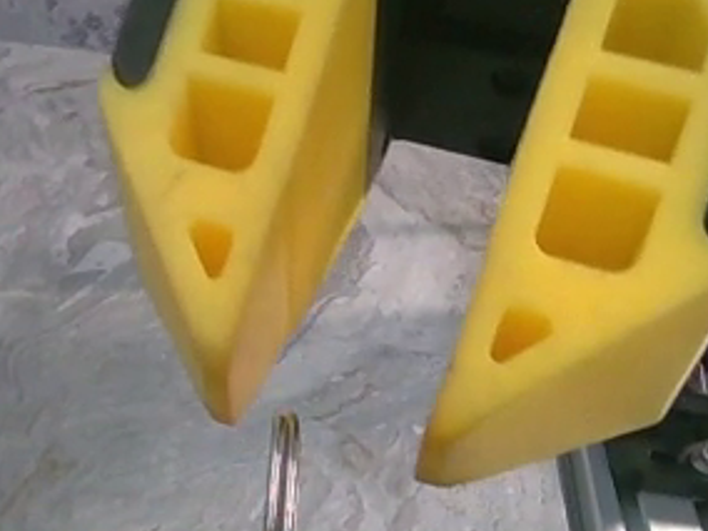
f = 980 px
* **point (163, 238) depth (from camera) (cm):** 11
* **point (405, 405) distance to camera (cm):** 40
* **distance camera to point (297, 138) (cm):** 11
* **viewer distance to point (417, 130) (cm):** 17
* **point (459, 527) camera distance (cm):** 35
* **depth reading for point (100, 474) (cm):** 35
